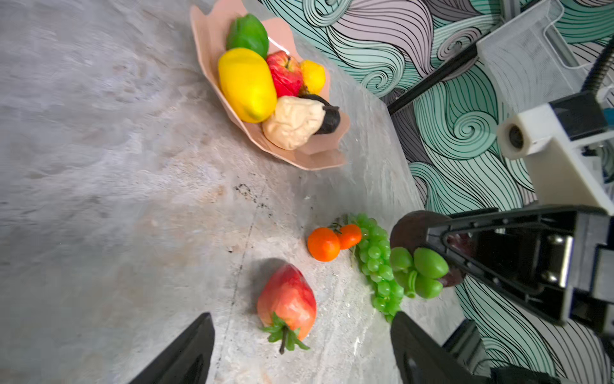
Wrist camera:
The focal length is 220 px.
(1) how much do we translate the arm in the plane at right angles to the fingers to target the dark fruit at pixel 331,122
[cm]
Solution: 4.7cm to the right; 3.8cm up
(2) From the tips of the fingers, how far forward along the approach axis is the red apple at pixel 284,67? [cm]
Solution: 27.7cm
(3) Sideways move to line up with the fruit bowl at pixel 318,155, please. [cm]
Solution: 2.8cm to the right
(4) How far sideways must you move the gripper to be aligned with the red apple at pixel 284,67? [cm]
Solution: 2.0cm to the left
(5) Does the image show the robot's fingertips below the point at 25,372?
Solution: no
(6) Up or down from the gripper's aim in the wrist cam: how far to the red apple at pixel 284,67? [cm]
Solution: 10.4cm up
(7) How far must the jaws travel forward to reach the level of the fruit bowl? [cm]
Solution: 25.9cm
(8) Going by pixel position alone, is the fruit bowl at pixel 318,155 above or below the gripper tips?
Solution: above
